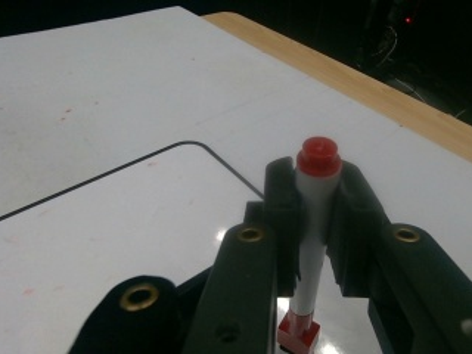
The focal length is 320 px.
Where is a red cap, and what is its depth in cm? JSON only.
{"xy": [319, 161], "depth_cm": 8.2}
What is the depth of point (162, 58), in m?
0.368
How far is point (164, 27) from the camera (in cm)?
43.0
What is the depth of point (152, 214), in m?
0.205
